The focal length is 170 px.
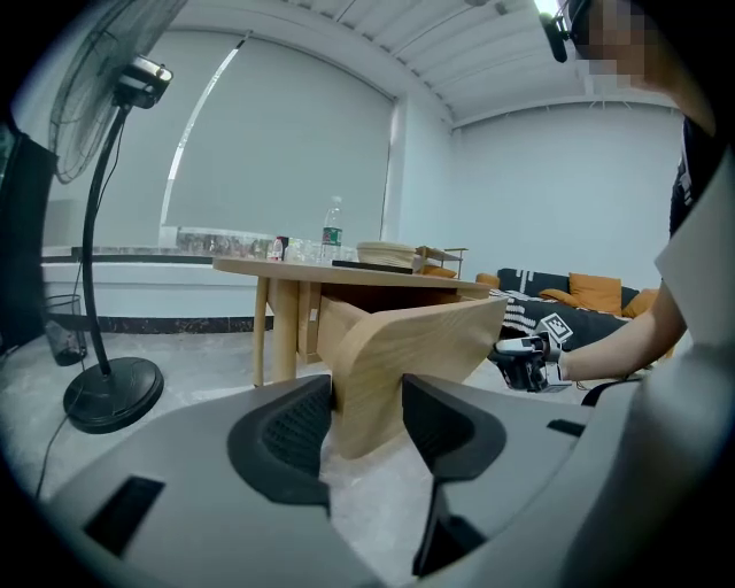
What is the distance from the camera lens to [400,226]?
1642 millimetres

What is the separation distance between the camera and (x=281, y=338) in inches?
9.38

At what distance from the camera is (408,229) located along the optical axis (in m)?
1.712

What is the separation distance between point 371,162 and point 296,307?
190.4 centimetres

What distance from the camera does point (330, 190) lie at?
1.395 metres

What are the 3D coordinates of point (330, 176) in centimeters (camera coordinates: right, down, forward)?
(-32.6, -99.1, 137.0)

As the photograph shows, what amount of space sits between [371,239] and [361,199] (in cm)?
41.4

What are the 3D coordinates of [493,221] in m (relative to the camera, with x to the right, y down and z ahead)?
(1.612, -0.860, 1.865)

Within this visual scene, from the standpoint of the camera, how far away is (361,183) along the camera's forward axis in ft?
5.135

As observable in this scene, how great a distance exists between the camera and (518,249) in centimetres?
164.7

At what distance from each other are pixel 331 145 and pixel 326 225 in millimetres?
1340

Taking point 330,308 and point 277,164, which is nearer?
point 330,308

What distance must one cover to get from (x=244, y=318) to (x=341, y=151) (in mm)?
1633

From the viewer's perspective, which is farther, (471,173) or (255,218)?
(471,173)

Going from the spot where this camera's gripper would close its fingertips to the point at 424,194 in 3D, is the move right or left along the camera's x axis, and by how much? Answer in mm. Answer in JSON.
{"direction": "right", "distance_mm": 648}

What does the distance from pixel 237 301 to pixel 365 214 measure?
135.2 centimetres

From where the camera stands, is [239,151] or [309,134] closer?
[239,151]

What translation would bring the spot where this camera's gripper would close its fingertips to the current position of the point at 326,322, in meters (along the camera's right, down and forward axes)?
(-0.058, -0.011, 0.102)

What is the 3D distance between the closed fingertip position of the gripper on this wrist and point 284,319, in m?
0.180

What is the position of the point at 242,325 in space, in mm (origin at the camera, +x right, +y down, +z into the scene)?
(-804, 243, 977)

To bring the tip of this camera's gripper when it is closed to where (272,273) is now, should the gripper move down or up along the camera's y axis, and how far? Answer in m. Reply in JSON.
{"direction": "up", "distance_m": 0.069}

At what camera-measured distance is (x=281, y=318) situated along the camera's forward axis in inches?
9.31

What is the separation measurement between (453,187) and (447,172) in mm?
237

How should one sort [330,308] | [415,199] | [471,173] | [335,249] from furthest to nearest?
[471,173]
[415,199]
[335,249]
[330,308]

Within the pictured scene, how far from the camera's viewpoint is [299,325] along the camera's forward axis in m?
0.242

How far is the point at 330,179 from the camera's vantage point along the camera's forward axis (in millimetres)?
1375

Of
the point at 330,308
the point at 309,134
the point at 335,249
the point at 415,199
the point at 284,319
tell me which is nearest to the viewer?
the point at 330,308
